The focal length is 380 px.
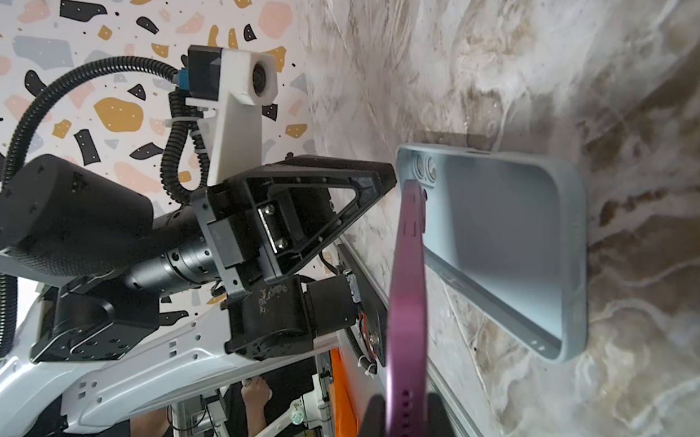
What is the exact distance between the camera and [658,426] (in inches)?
4.16

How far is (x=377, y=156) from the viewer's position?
333 mm

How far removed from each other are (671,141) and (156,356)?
0.487m

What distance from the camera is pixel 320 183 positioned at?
0.231 m

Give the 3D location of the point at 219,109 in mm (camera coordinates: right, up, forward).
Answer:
(-79, 65, 250)

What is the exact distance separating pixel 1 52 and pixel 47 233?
573 millimetres

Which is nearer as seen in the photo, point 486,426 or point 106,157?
point 486,426

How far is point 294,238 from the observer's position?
24.3 cm

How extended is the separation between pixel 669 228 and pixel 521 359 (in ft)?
0.330

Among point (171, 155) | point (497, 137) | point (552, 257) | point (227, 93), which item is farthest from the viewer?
point (171, 155)

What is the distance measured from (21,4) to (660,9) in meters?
0.799

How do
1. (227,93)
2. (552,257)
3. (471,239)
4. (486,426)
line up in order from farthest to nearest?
1. (227,93)
2. (486,426)
3. (471,239)
4. (552,257)

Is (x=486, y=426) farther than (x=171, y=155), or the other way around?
(x=171, y=155)

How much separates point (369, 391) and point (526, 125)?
51.1 centimetres

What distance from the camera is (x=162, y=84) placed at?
67.7 centimetres

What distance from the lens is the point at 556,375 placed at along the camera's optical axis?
0.150m

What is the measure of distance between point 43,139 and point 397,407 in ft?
2.561

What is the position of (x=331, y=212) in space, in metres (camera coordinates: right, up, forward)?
(-0.010, 0.004, 0.249)

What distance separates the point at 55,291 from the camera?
31.9cm

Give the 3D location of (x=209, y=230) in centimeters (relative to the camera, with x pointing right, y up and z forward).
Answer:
(-7.8, -0.6, 23.5)

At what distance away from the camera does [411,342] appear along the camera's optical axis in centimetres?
7.2

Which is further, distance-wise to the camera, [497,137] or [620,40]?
[497,137]

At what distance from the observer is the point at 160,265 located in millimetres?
286
